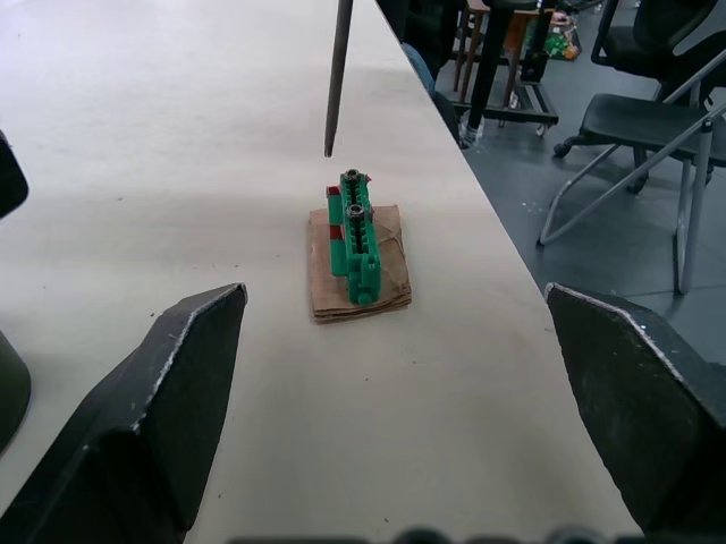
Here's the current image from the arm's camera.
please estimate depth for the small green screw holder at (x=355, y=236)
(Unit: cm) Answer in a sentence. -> The camera sees the small green screw holder at (x=355, y=236) at a depth of 12.8 cm.
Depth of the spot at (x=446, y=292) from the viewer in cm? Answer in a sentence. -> The distance from the camera to the spot at (x=446, y=292) is 13.1 cm.
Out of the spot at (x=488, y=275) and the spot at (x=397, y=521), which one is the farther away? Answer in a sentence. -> Of the pair the spot at (x=488, y=275) and the spot at (x=397, y=521), the one farther out is the spot at (x=488, y=275).
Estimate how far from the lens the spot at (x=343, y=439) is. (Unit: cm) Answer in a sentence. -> From where the picture was taken, the spot at (x=343, y=439) is about 9.5 cm away.
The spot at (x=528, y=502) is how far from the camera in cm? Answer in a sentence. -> The range from the camera to the spot at (x=528, y=502) is 8.6 cm.
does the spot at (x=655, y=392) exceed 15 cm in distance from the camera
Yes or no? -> No
